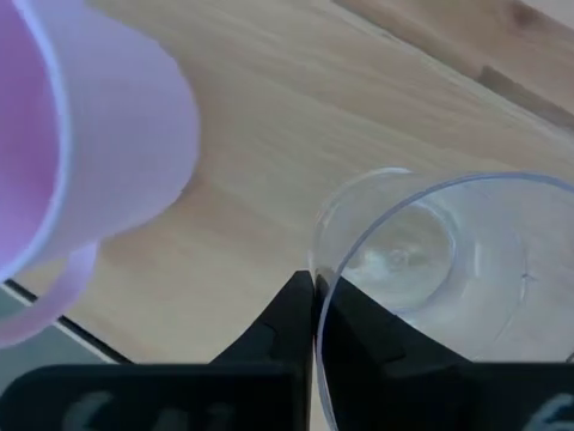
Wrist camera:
what depth is the spot at pixel (539,72) at
Report lengths in millimeters.
271 mm.

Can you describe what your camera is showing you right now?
A pinkish-purple mug with a handle is on the left, and a clear, empty-looking cup is on the right, near the dark gripper at the bottom of the view. Behind them is a light wooden surface with visible grain.

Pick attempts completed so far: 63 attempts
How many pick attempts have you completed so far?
63 attempts.

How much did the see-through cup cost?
I can't tell its price from what I see.

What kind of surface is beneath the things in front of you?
A light wooden surface.

